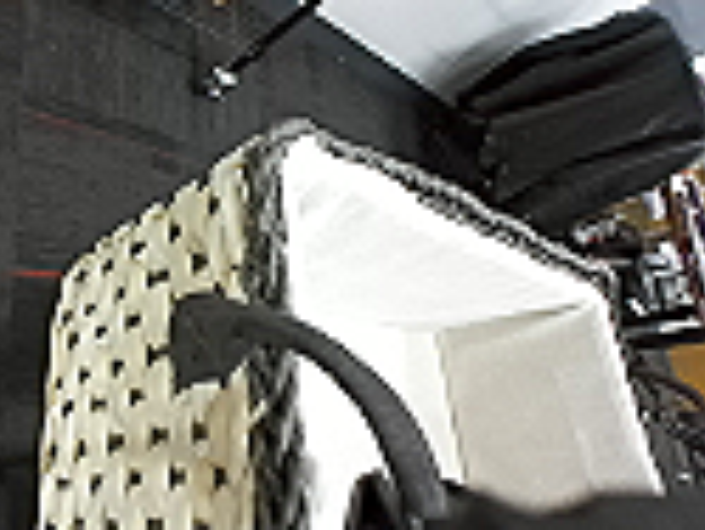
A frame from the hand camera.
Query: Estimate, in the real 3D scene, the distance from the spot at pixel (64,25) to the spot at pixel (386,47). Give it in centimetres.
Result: About 115.6 centimetres
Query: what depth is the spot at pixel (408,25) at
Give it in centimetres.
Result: About 179.6 centimetres
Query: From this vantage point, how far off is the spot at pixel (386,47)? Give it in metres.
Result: About 1.892 metres
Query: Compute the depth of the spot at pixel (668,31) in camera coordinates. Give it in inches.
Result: About 59.9 inches
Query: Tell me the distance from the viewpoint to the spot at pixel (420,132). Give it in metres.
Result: About 2.263 metres
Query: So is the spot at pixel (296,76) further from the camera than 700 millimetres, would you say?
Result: Yes
